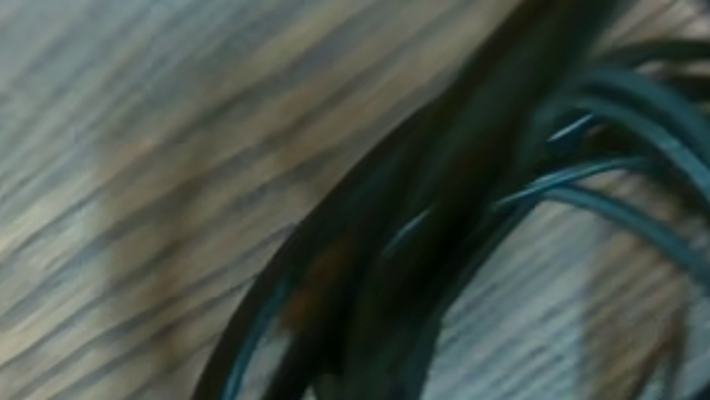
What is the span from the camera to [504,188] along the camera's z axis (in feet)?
0.49

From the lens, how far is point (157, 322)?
0.16m

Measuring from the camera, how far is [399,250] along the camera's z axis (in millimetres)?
148

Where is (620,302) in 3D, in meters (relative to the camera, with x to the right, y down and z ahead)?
(0.057, 0.022, 0.170)

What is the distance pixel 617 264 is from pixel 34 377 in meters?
0.13

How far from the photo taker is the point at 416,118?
6.11 inches

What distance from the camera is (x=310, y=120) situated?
0.15 m

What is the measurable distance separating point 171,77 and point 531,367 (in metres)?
0.10

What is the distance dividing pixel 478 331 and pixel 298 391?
41 mm

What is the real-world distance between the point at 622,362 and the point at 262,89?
3.85 inches

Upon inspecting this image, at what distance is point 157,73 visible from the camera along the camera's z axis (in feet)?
0.49

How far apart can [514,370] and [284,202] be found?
63mm

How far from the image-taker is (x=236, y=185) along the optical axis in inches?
6.15

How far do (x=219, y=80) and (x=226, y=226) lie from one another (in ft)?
0.10

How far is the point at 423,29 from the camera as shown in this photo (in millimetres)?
154

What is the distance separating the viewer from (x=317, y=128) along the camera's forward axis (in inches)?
6.13

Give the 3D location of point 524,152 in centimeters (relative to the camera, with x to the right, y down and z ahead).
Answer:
(3.1, -0.8, 14.7)

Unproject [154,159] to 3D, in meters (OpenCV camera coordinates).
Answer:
(-0.040, -0.008, 0.153)
